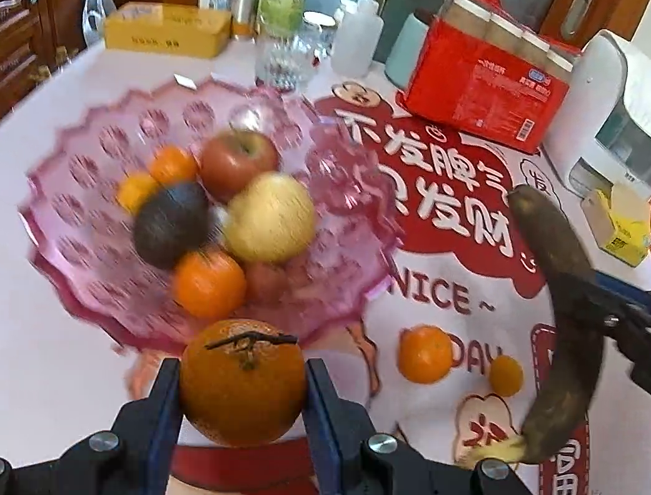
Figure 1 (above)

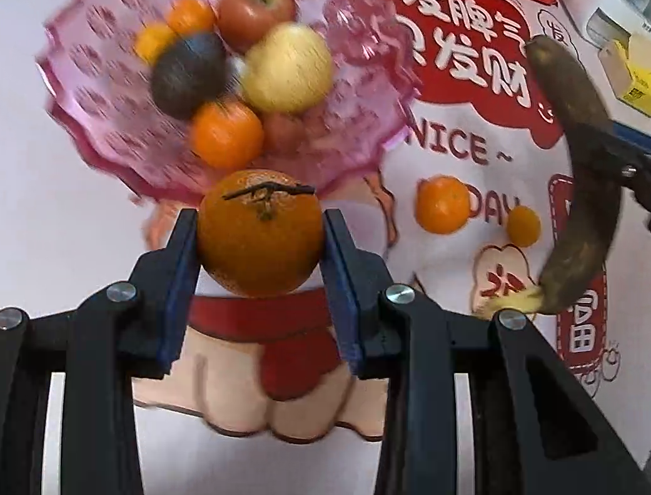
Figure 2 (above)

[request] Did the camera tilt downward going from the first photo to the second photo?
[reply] Yes
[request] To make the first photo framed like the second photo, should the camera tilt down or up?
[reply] Down
